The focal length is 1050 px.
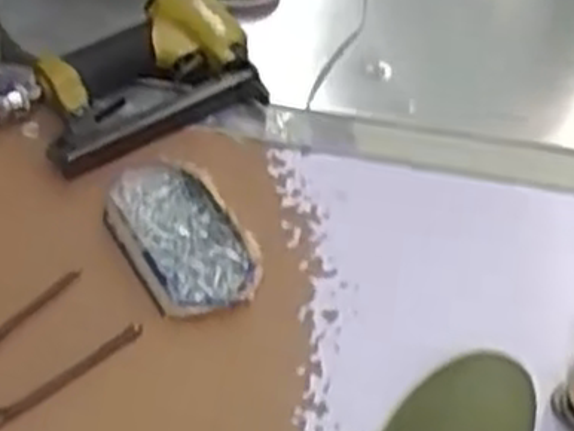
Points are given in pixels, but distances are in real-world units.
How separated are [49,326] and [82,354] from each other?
0.031 m

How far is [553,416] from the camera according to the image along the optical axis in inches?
28.81

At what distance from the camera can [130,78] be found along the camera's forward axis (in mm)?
885

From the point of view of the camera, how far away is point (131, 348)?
2.357ft

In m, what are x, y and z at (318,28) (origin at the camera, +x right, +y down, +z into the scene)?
(0.030, -0.180, 1.024)

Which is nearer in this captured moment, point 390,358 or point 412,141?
point 390,358

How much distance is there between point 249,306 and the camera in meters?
0.745

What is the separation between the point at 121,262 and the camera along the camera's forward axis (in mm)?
751

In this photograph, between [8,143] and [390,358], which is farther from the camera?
[8,143]

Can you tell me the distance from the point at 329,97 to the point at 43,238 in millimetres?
297

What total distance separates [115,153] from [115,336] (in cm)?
16.4

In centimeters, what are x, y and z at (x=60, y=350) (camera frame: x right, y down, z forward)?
(-15.7, 9.3, 71.2)

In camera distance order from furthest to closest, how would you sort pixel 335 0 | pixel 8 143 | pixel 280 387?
1. pixel 335 0
2. pixel 8 143
3. pixel 280 387

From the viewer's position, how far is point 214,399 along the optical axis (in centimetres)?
70.7

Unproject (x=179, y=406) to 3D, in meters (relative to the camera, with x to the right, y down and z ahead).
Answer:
(-0.073, 0.130, 0.705)

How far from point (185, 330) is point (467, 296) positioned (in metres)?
0.235

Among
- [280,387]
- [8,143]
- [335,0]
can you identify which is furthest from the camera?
[335,0]

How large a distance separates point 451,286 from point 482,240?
0.142 feet

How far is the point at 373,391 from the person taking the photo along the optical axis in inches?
28.39

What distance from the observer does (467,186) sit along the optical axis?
846 mm

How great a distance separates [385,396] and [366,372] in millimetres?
22

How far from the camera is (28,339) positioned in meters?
0.712
